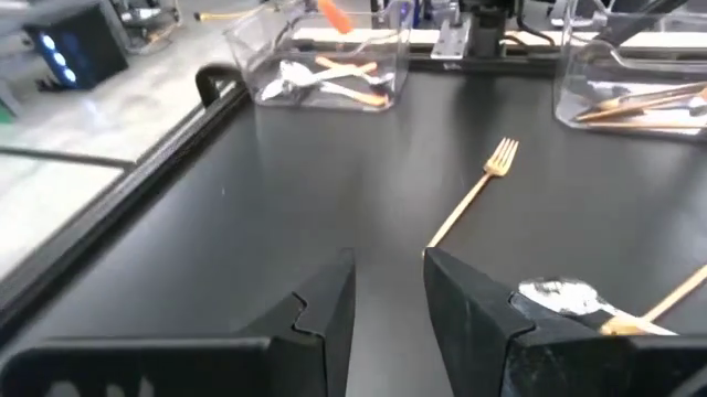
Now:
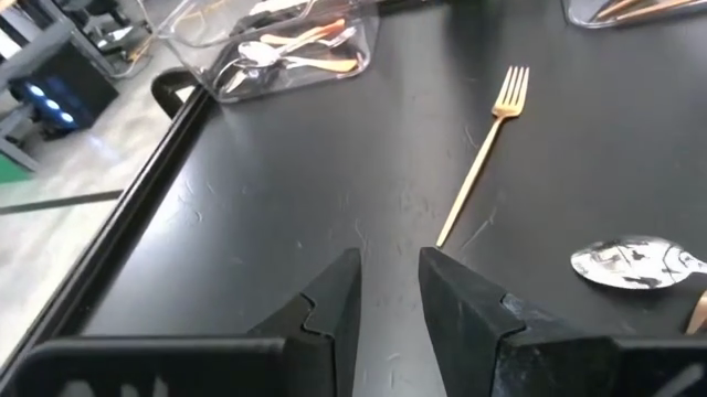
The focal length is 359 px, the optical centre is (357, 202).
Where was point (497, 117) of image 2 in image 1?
[486, 173]
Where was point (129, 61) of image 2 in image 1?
[148, 39]
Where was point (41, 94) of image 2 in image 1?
[52, 46]
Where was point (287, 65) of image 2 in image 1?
[321, 88]
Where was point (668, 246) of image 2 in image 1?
[590, 289]
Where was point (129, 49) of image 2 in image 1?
[151, 29]
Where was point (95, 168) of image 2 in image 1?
[83, 130]
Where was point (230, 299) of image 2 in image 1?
[239, 262]
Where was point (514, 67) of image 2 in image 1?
[507, 138]
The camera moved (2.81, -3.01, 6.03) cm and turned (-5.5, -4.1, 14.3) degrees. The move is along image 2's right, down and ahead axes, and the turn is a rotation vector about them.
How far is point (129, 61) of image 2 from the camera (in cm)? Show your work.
Match in image 1: (148, 39)
Lens distortion: small
Without the rotation = (148, 39) rotated by (5.5, 4.1, -14.3) degrees = (136, 59)
Shift in x = 136 - 129 = 7 px, too small to triangulate
Estimated depth ~ 334.5 cm
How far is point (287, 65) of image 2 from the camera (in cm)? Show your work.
Match in image 1: (321, 88)
Lens distortion: small
Without the rotation = (321, 88) rotated by (5.5, 4.1, -14.3) degrees = (314, 60)
Shift in x = 314 - 287 = 27 px
Pixels from centre = 314 - 357 = -43 px
Depth = (focal length * move right - pixels from centre * move ahead) / shift = (359 * 2.81 - (-43) * 6.03) / 27 = (1008.79 - (-259.29)) / 27 = 1268.08 / 27 = 47.0 cm
